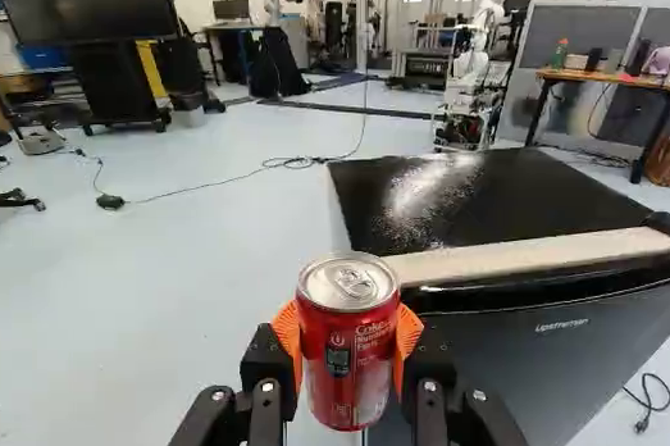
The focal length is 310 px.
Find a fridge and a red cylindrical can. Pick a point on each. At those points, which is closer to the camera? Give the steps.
Fridge: pixel (551, 281), depth ~ 35.2 cm
Red cylindrical can: pixel (346, 292), depth ~ 16.0 cm
Depths: 16.0 < 35.2
Closer: red cylindrical can
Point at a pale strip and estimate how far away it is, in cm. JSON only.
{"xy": [577, 249], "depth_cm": 38.5}
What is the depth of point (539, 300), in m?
0.351
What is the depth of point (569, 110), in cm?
293.9
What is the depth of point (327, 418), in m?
0.193
